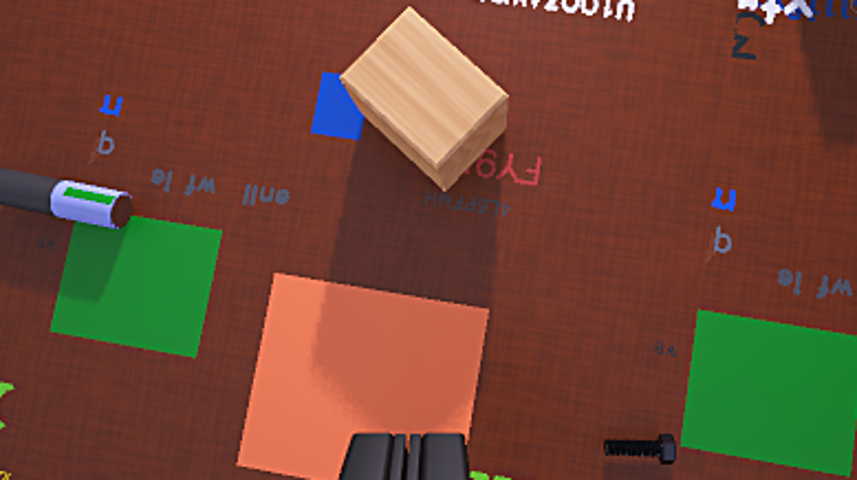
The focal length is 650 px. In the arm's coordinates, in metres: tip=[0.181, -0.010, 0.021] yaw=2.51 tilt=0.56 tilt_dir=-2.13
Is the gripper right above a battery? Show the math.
Battery: at (60, 199)
Spot straight below the gripper: (447, 393)
Gap right in the image ~ -0.143 m
Gap up in the image ~ 0.072 m
Image right, in the arm's axes = (cos(yaw), sin(yaw)) = (cos(2.51), sin(2.51)) = (-0.807, 0.590)
Image up, in the arm's axes = (-sin(yaw), cos(yaw)) = (-0.590, -0.807)
Move = gap right * image right + gap up * image up = -0.143 * (-0.807, 0.590) + 0.072 * (-0.590, -0.807) = (0.073, -0.142) m
Target = tip + move = (0.181, -0.010) + (0.073, -0.142) = (0.254, -0.152) m
Length of the move = sqrt(0.073**2 + (-0.142)**2) = 0.160 m
Lined up (within 0.02 m)? 0.160 >= 0.02, so no
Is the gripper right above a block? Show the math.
Block: at (428, 97)
Spot straight below the gripper: (447, 393)
Gap right in the image ~ -0.003 m
Gap up in the image ~ 0.098 m
Image right, in the arm's axes = (cos(yaw), sin(yaw)) = (cos(2.51), sin(2.51)) = (-0.807, 0.590)
Image up, in the arm's axes = (-sin(yaw), cos(yaw)) = (-0.590, -0.807)
Move = gap right * image right + gap up * image up = -0.003 * (-0.807, 0.590) + 0.098 * (-0.590, -0.807) = (-0.055, -0.081) m
Target = tip + move = (0.181, -0.010) + (-0.055, -0.081) = (0.126, -0.091) m
Length of the move = sqrt((-0.055)**2 + (-0.081)**2) = 0.098 m
Lined up (within 0.02 m)? 0.098 >= 0.02, so no
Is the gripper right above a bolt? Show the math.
Bolt: at (644, 448)
Spot straight below the gripper: (447, 393)
Gap right in the image ~ 0.069 m
Gap up in the image ~ -0.019 m
Image right, in the arm's axes = (cos(yaw), sin(yaw)) = (cos(2.51), sin(2.51)) = (-0.807, 0.590)
Image up, in the arm's axes = (-sin(yaw), cos(yaw)) = (-0.590, -0.807)
Move = gap right * image right + gap up * image up = 0.069 * (-0.807, 0.590) + (-0.019) * (-0.590, -0.807) = (-0.044, 0.056) m
Target = tip + move = (0.181, -0.010) + (-0.044, 0.056) = (0.137, 0.046) m
Length of the move = sqrt((-0.044)**2 + 0.056**2) = 0.071 m
Lined up (within 0.02 m)? 0.071 >= 0.02, so no
